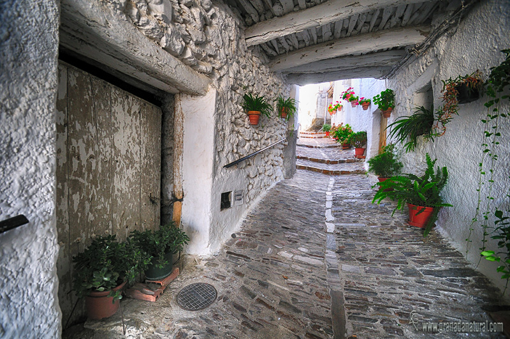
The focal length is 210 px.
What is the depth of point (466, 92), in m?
1.906
